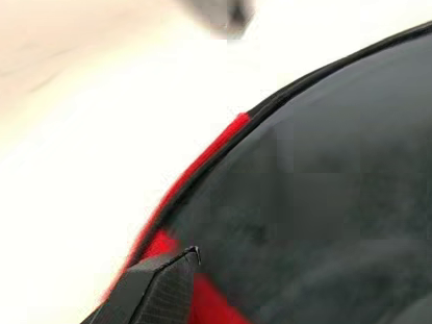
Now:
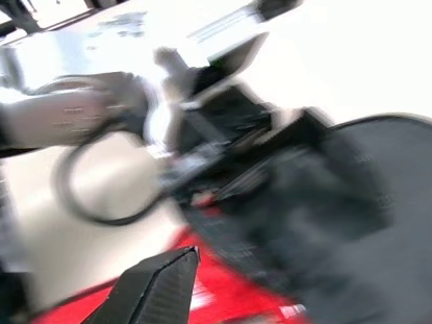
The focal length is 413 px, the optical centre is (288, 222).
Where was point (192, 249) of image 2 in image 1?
on the gripper
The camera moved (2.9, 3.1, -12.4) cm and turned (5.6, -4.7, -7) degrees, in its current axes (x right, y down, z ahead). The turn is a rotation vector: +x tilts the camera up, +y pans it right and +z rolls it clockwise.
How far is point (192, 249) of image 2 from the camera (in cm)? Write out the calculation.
In image 1: it moves with the camera, so can't triangulate
Depth ≈ 10.0 cm
